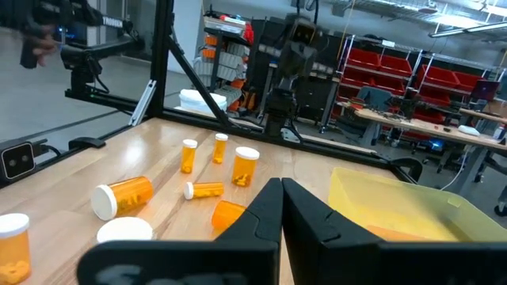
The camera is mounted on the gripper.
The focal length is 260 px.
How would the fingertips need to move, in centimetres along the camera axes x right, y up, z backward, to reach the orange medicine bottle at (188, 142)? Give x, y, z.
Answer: (-13.2, 2.1, -36.4)
